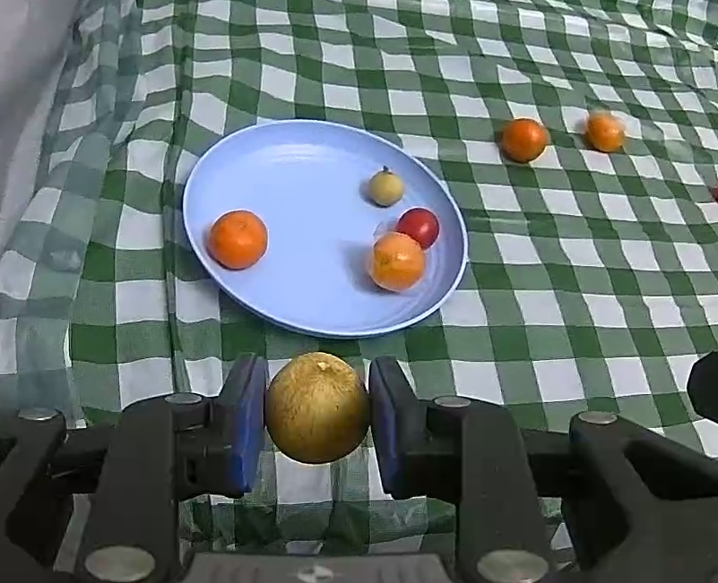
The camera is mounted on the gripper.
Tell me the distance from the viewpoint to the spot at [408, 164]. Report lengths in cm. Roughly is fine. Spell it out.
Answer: Fifty centimetres
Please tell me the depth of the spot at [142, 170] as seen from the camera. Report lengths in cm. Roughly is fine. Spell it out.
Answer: Forty-four centimetres
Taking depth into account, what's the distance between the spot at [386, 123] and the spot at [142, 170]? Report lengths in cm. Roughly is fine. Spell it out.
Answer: Twenty-two centimetres
